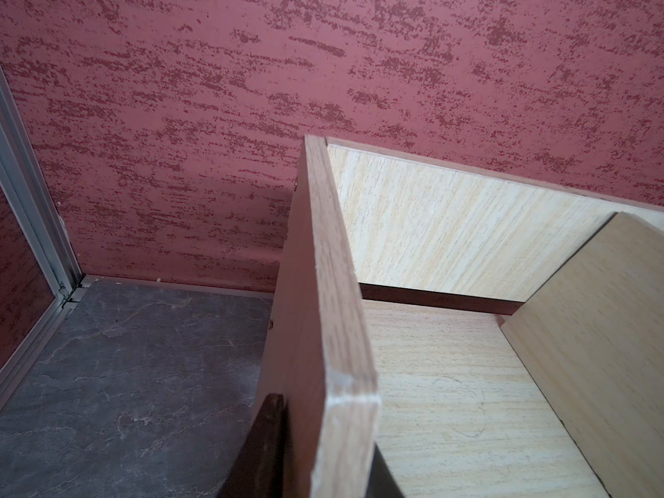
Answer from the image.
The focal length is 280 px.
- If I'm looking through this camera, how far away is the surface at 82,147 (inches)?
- Roughly 13.6 inches
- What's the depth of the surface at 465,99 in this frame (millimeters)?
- Roughly 375 millimeters
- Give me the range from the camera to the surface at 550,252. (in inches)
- Roughly 7.9 inches
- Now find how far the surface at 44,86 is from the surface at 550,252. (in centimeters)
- Roughly 52.8 centimeters
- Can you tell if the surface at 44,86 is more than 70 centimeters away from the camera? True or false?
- False
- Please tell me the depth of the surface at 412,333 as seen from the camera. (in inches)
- Roughly 8.6 inches
